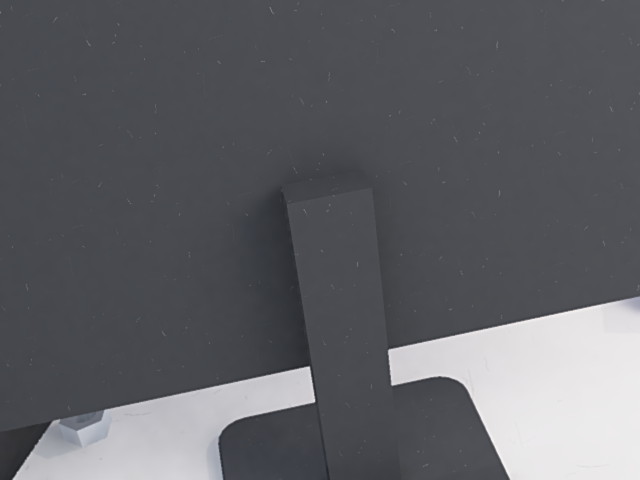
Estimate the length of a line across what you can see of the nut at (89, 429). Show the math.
Real span ~ 4.0 cm
Opposite edges: (63, 435), (109, 425)
Span in pixels = sqrt((109 - 63)**2 + (435 - 425)**2) = 47 px
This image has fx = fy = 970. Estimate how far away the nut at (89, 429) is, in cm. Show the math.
Depth = focal length * real span / span in pixels = 970 * 4.0 / 47 = 82.6 cm
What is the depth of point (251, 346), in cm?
69.3
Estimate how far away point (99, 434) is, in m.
0.850
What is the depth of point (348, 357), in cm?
68.1
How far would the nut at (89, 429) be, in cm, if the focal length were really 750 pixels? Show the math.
Depth = focal length * real span / span in pixels = 750 * 4.0 / 47 = 63.8 cm
